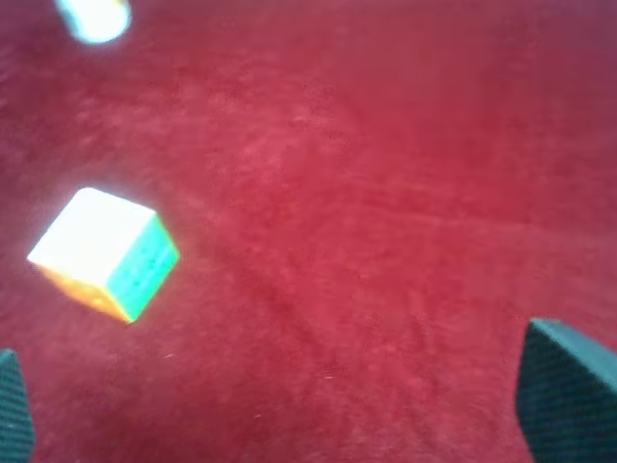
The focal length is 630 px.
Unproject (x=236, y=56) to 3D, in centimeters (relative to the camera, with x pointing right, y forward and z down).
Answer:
(-6.1, 54.4, -14.9)

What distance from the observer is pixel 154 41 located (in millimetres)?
570

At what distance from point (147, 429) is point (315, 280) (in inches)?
5.40

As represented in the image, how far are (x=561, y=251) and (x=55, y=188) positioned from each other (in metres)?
0.367

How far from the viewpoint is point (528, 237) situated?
0.410 metres

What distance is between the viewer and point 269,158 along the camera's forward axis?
1.564 ft

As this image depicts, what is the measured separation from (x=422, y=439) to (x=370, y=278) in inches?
4.18

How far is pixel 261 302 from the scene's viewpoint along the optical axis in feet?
1.345

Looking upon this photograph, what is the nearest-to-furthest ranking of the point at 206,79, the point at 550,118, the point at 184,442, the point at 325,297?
the point at 184,442
the point at 325,297
the point at 550,118
the point at 206,79

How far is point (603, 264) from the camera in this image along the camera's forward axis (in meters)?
0.393

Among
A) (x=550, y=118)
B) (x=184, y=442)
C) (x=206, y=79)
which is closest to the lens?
(x=184, y=442)

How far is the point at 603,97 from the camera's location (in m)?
0.466

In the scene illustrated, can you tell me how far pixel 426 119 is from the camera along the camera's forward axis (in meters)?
0.477

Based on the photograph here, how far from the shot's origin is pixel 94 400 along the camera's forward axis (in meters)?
0.388

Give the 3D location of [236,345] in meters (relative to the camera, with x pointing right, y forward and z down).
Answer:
(-0.045, 0.396, 0.072)

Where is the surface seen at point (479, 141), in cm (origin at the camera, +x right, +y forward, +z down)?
(12.4, 45.9, -6.5)

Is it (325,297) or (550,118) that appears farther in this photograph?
(550,118)

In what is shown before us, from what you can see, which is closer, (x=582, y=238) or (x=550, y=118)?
(x=582, y=238)

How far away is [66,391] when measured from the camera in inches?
15.51

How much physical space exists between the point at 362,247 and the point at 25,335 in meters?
0.232

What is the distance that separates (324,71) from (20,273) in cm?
28.0

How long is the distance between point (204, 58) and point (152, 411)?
0.308 m

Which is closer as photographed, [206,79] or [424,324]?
[424,324]
